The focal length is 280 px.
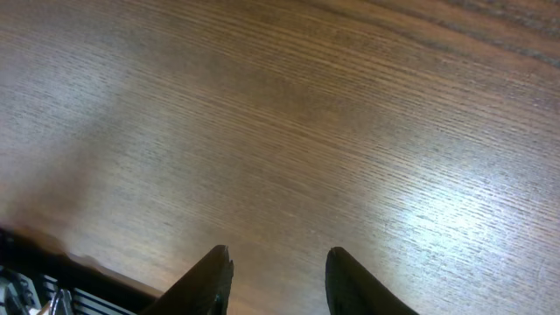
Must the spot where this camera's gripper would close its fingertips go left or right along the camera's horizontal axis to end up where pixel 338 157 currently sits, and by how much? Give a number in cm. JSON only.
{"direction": "right", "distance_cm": 3.8}

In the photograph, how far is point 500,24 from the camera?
127 millimetres

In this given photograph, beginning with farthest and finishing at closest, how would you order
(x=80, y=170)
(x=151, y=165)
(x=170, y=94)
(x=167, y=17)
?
(x=80, y=170), (x=151, y=165), (x=170, y=94), (x=167, y=17)

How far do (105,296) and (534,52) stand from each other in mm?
414

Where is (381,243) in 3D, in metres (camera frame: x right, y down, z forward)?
(0.074, 0.061, 0.199)

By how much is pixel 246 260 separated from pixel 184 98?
0.145 metres

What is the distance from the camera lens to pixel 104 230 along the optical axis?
0.921ft

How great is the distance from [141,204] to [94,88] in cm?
10.1

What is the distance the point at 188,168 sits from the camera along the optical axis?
0.214 metres

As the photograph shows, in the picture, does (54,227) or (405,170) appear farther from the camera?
(54,227)

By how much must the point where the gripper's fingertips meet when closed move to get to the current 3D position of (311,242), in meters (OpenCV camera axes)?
(0.026, 0.031, 0.122)

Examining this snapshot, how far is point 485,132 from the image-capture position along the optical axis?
0.149 meters

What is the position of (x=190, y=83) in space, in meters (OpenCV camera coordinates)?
(-0.056, -0.047, 0.181)

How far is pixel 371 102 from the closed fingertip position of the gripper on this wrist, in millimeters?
104

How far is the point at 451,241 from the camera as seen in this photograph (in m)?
0.184

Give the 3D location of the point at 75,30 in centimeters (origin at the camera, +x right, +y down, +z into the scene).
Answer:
(-13.3, -8.3, 18.5)

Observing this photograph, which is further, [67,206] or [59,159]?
[67,206]

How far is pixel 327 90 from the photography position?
0.160 meters

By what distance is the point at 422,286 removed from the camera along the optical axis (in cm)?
20.8

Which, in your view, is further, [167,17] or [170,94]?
[170,94]

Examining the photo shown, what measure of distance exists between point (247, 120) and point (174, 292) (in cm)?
13.2

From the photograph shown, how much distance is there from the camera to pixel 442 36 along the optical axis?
135 mm

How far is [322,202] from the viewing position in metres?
0.196

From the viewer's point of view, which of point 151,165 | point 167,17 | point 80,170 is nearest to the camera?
point 167,17

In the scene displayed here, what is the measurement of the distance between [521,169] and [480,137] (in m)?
0.029

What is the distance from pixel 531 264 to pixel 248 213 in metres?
0.189

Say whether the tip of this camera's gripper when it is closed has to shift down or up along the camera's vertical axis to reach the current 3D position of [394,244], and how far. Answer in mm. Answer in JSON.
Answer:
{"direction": "down", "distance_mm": 26}
